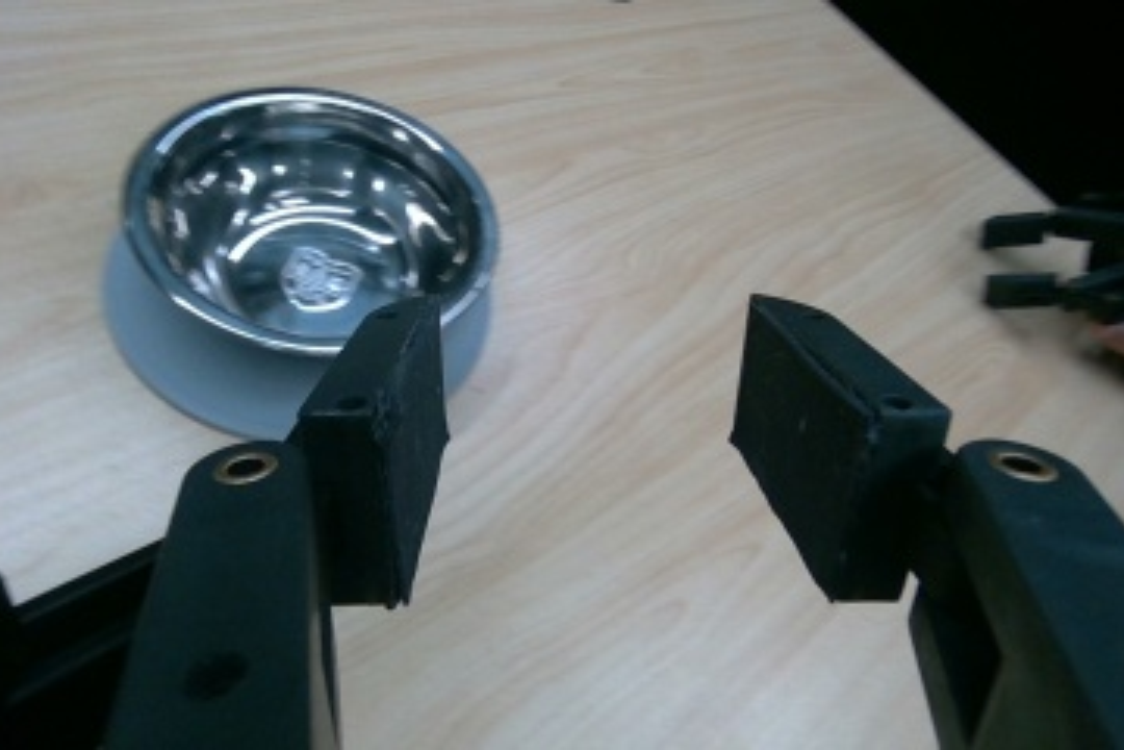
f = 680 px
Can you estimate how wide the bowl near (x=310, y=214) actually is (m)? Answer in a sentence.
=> Side to side, the width of the bowl near (x=310, y=214) is about 0.132 metres.
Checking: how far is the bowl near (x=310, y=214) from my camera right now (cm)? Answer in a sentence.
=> Along the camera's viewing axis, the bowl near (x=310, y=214) is 31.0 centimetres out.
